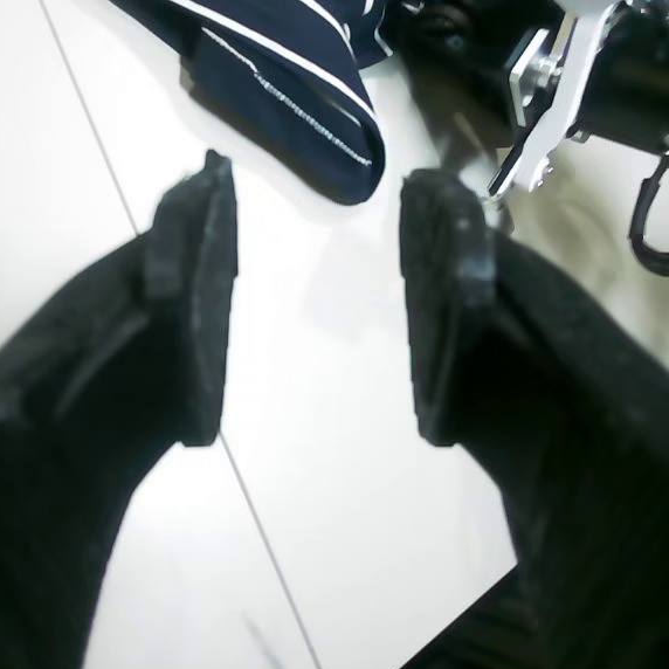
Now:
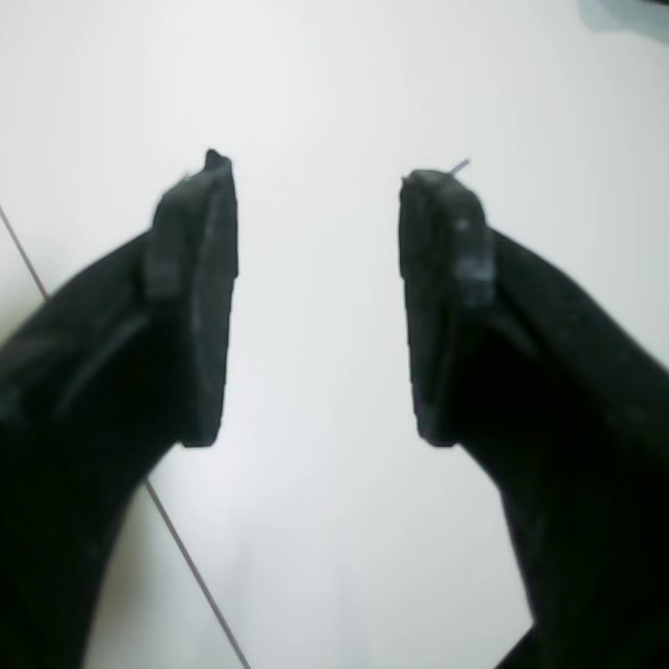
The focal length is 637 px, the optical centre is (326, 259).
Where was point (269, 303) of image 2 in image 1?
[315, 258]
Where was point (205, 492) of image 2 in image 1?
[251, 409]
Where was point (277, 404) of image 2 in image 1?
[316, 343]
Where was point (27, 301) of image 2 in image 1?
[118, 229]
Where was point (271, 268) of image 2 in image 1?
[319, 229]
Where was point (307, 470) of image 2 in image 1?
[336, 402]
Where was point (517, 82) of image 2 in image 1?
hidden
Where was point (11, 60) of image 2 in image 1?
[117, 25]
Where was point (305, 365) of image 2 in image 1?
[341, 314]
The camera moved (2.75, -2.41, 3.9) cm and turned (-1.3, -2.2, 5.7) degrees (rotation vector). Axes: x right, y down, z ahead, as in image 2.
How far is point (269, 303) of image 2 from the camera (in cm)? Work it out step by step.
In image 1: (315, 258)
Lens distortion: small
Corrected for the turn = (315, 258) rotated by (1.3, 2.2, -5.7) degrees = (339, 243)
Shift in x = 339 − 269 = 70 px
Pixels from centre = 339 − 326 = 13 px
Depth = (focal length × move right − pixels from centre × move ahead) / shift = (637 × 2.75 − 13 × 3.9) / 70 = (1751.75 − 50.7) / 70 = 1701.05 / 70 = 24.3 cm
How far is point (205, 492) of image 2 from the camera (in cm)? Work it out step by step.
In image 1: (251, 409)
Lens distortion: small
Corrected for the turn = (251, 409) rotated by (1.3, 2.2, -5.7) degrees = (290, 399)
Shift in y = 399 − 492 = -93 px
Pixels from centre = 399 − 259 = 140 px
Depth = (focal length × move down − pixels from centre × move ahead) / shift = (637 × (-2.41) − 140 × 3.9) / (-93) = (-1535.17 − 546) / (-93) = -2081.17 / (-93) = 22.4 cm
